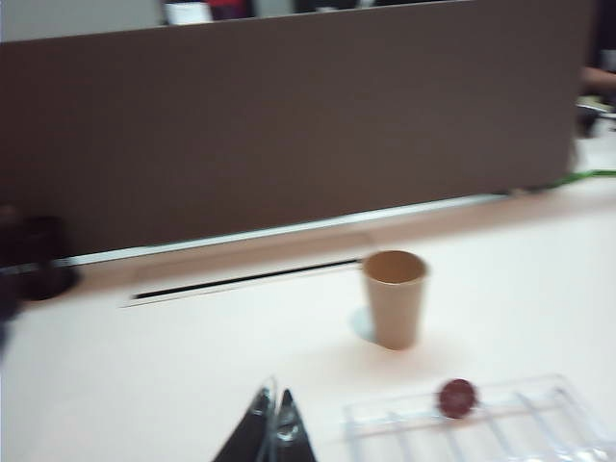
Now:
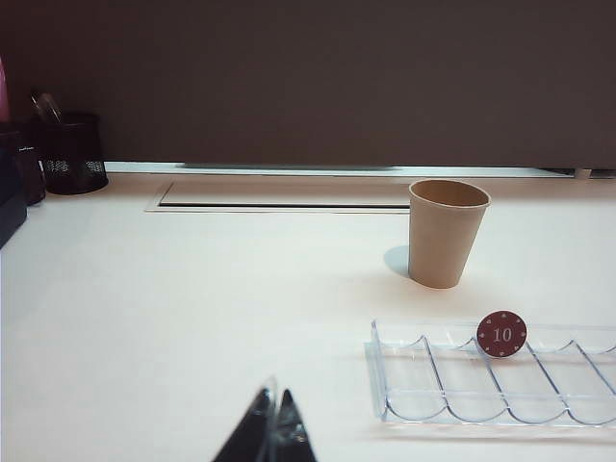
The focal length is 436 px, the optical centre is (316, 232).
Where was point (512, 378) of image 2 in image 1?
[471, 439]
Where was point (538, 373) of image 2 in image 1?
[492, 430]
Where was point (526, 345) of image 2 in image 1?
[478, 403]
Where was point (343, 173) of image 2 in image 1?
[302, 228]
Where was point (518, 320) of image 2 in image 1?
[468, 386]
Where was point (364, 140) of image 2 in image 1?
[317, 197]
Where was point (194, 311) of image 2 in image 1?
[184, 418]
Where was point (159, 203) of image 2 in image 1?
[132, 295]
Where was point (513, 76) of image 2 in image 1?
[441, 123]
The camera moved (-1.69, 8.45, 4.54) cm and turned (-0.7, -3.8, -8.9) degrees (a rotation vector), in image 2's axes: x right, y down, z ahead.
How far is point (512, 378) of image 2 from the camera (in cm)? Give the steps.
In image 1: (471, 439)
Lens distortion: small
With the camera's turn undone = (471, 439) rotated by (0.7, 3.8, 8.9) degrees = (469, 461)
Parallax in y = 461 - 378 = 83 px
Pixels from centre = 461 - 232 = 229 px
Depth = (focal length × move down - pixels from centre × move ahead) / parallax = (436 × 8.45 - 229 × 4.54) / 83 = (3684.2 - 1039.66) / 83 = 2644.54 / 83 = 31.9 cm
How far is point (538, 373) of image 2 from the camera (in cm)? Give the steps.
In image 1: (492, 430)
Lens distortion: small
With the camera's turn undone = (492, 430) rotated by (0.7, 3.8, 8.9) degrees = (492, 456)
Parallax in y = 456 - 373 = 83 px
Pixels from centre = 456 - 232 = 224 px
Depth = (focal length × move down - pixels from centre × move ahead) / parallax = (436 × 8.45 - 224 × 4.54) / 83 = (3684.2 - 1016.96) / 83 = 2667.24 / 83 = 32.1 cm
